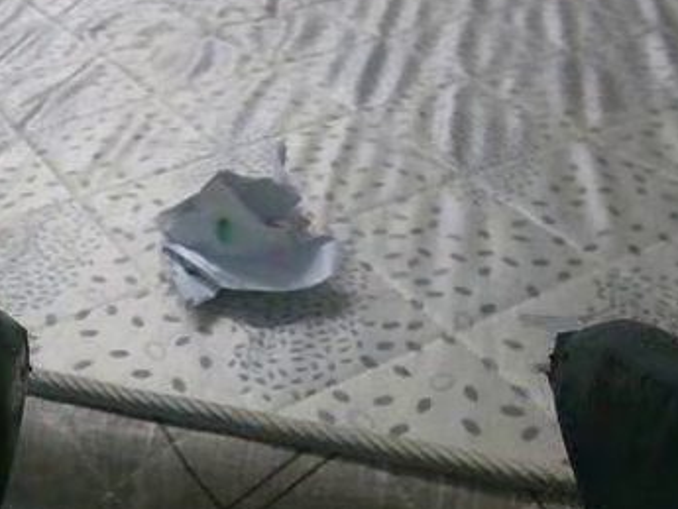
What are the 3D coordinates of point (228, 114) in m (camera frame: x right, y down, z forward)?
(-0.073, -0.091, 0.525)

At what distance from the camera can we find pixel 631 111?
1.783 feet

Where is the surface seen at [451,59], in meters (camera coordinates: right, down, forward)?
(0.079, -0.140, 0.606)

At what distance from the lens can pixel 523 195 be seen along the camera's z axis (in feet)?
1.490

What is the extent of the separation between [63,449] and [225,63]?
35.8 centimetres

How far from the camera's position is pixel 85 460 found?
313mm

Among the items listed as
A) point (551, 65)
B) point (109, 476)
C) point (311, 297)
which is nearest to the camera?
point (109, 476)

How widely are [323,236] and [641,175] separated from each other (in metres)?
0.211

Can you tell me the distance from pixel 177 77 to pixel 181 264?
0.840ft

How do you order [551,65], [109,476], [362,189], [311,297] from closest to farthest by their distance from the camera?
[109,476]
[311,297]
[362,189]
[551,65]

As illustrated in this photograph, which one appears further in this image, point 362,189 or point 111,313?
point 362,189

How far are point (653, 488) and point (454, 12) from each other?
64.4cm

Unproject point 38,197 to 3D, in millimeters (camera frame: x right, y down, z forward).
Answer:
(-171, -33, 440)

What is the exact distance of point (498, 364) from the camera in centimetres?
34.4

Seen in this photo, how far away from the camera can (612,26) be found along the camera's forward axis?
667mm

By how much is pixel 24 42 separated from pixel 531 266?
0.453 metres

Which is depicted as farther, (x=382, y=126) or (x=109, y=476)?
(x=382, y=126)

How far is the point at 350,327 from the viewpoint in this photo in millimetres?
359

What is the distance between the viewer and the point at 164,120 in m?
0.519

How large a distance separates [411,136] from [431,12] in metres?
0.220

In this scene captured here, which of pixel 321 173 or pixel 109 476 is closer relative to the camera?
pixel 109 476

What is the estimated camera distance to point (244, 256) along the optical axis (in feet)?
1.155

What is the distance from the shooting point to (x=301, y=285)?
35.4 cm
